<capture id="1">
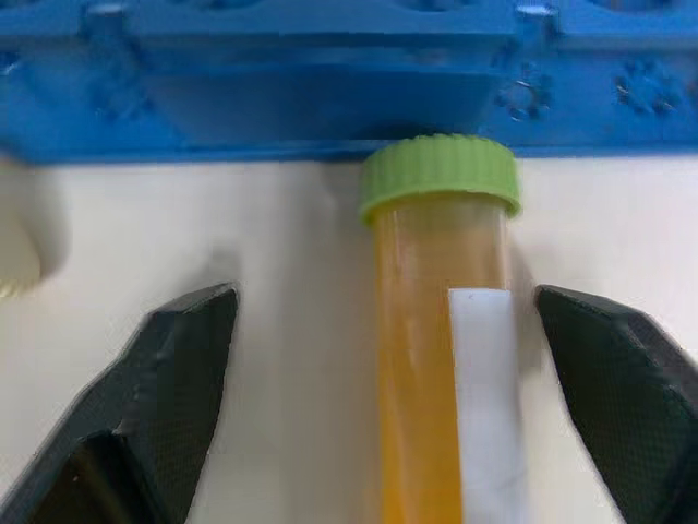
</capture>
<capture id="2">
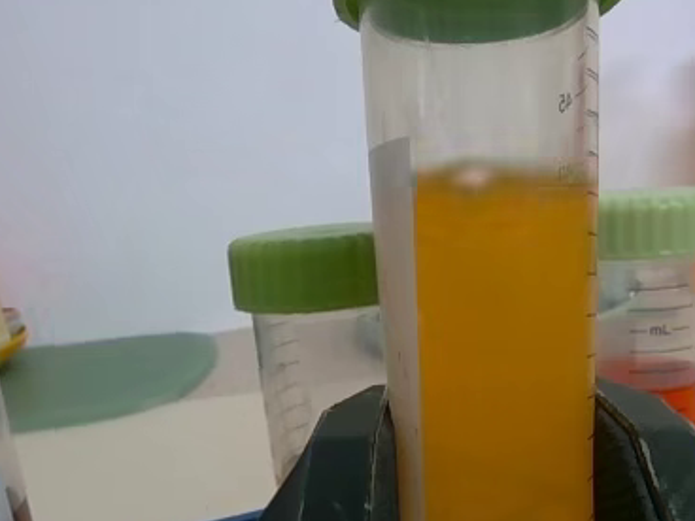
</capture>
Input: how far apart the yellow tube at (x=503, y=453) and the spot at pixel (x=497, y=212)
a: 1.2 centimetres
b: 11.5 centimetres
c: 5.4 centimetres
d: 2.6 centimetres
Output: d
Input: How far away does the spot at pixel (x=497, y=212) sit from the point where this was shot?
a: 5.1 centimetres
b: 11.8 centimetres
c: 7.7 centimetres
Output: c
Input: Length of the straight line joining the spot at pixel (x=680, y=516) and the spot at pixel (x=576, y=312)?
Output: 2.5 centimetres.
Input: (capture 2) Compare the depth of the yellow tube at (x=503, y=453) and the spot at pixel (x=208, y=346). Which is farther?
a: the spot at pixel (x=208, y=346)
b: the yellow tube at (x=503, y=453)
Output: a
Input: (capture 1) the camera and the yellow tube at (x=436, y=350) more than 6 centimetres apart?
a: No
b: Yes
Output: b
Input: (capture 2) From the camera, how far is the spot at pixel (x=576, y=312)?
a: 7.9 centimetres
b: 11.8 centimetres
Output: a
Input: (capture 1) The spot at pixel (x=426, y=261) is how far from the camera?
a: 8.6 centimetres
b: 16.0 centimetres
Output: a
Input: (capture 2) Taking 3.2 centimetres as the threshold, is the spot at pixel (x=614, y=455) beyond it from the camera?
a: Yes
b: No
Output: a
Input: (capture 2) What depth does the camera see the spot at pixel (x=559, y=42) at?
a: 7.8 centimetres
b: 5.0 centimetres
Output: a
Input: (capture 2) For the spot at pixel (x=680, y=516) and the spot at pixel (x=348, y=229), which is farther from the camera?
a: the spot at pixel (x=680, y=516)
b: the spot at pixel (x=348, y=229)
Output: b
